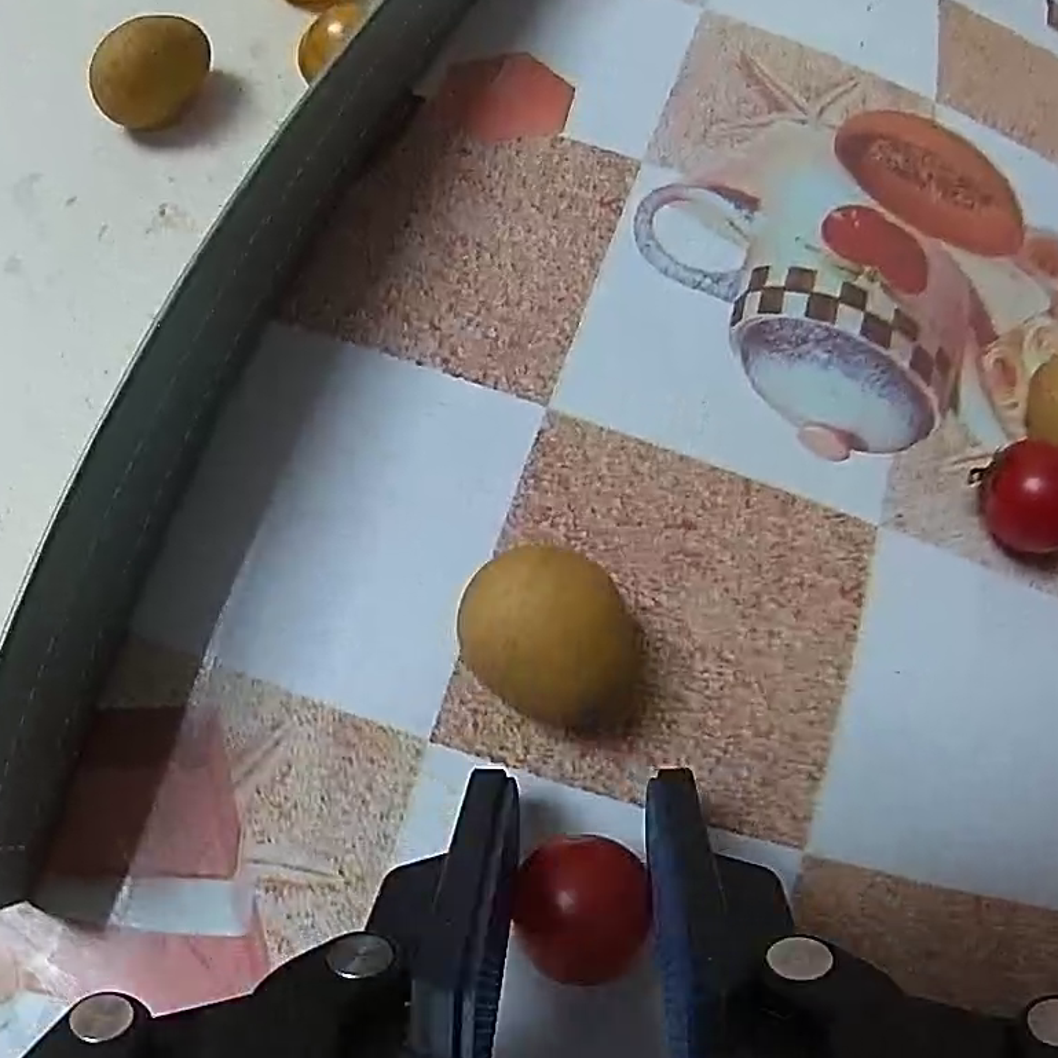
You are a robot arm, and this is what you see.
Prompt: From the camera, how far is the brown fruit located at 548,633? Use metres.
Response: 0.12 m

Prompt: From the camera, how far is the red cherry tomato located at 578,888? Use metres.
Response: 0.11 m

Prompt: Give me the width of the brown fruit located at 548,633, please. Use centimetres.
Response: 3 cm

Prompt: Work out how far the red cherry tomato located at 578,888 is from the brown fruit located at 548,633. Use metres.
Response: 0.04 m

